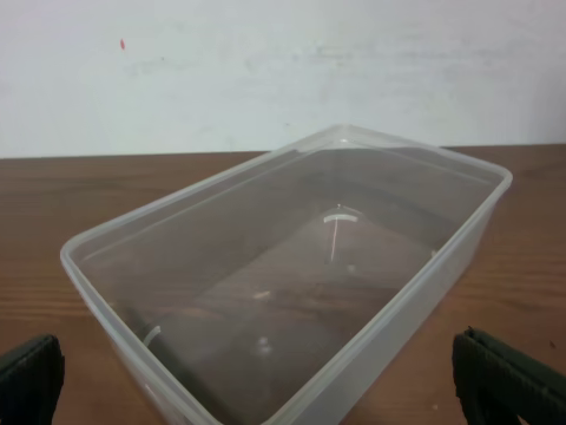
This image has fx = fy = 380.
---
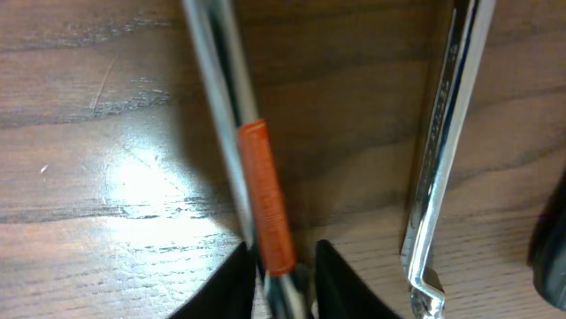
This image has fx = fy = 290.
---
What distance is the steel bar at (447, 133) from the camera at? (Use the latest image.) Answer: 83 mm.
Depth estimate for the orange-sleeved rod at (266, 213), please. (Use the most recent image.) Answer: 75 mm.
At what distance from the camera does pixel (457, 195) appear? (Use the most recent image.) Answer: 103 mm.
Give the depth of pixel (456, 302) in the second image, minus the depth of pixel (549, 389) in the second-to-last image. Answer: 64 mm.
